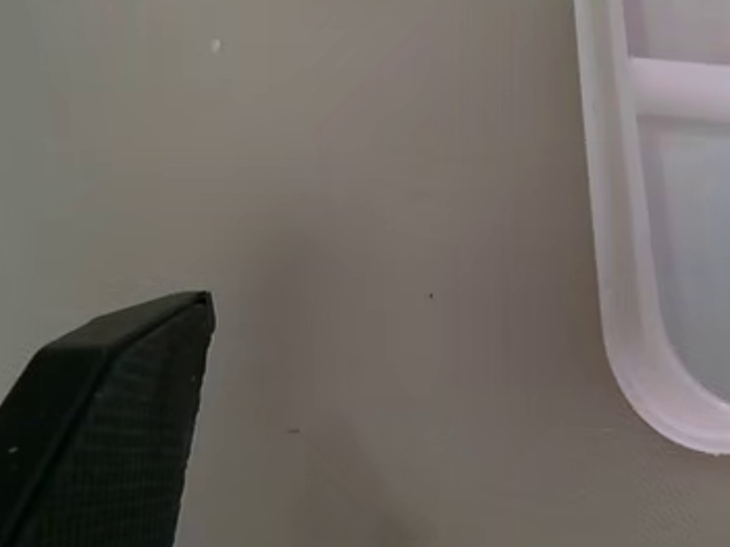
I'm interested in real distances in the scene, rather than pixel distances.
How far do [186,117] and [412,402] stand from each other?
6.7cm

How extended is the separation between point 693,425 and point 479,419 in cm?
3.3

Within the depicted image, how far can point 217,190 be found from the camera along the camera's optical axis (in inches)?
5.73

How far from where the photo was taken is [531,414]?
5.10 inches

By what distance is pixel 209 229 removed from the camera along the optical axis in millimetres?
142

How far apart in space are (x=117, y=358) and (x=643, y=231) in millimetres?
81

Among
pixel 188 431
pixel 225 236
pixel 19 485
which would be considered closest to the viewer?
pixel 19 485

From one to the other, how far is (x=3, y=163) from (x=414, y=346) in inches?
3.13

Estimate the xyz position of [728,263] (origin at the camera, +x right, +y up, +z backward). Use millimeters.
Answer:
(66, 2, -143)

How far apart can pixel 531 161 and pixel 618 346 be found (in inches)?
1.72

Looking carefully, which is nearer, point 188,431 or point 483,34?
point 188,431

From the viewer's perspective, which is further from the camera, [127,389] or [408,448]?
[408,448]

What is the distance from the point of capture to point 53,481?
0.064 m

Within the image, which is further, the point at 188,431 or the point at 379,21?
the point at 379,21

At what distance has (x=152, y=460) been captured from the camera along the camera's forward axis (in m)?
0.085

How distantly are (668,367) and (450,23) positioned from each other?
0.085 metres

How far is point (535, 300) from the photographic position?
138 millimetres

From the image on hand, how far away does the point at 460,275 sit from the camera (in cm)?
13.9

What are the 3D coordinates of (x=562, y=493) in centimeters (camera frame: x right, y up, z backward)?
(3.0, -3.4, -12.4)

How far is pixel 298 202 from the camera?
14.5 centimetres

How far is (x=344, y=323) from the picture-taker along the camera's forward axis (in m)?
0.135

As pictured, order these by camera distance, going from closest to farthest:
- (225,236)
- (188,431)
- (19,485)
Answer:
1. (19,485)
2. (188,431)
3. (225,236)

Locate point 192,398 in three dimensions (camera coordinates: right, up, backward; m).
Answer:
(-0.020, -0.015, -0.100)
